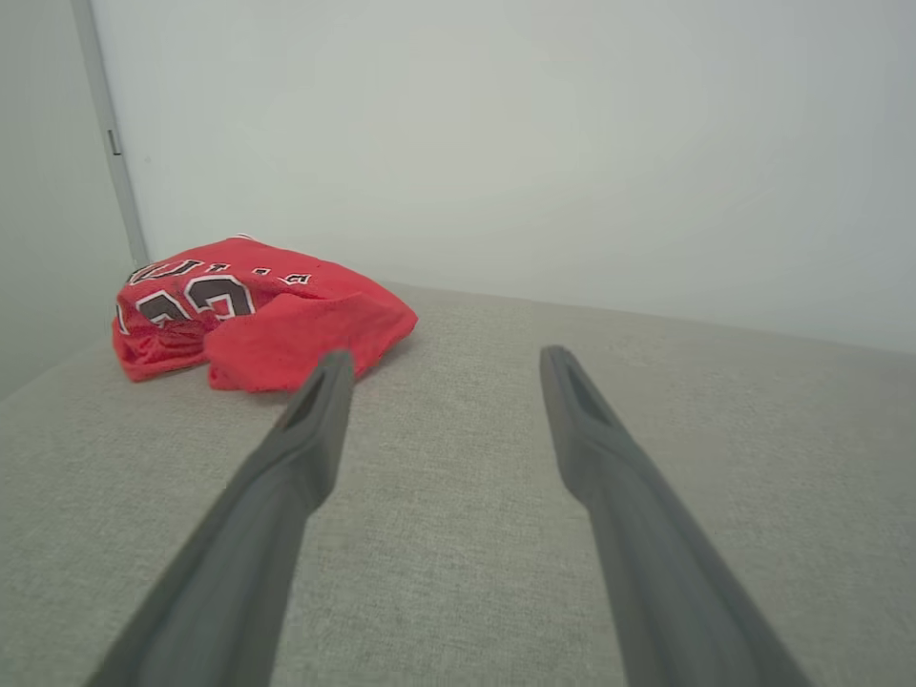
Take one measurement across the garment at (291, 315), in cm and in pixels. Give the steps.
Actual span ≈ 21.6 cm
Opposite edges: (117, 304), (415, 323)
Apparent span = sqrt((415 - 117)^2 + (323 - 304)^2) = 299 px
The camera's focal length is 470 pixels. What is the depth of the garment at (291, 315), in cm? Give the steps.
Depth = focal length * actual span / apparent span = 470 * 21.6 / 299 = 34.0 cm
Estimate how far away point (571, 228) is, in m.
0.66
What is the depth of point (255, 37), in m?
0.60
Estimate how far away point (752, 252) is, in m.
0.64
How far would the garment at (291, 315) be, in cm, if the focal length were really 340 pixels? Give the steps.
Depth = focal length * actual span / apparent span = 340 * 21.6 / 299 = 24.6 cm
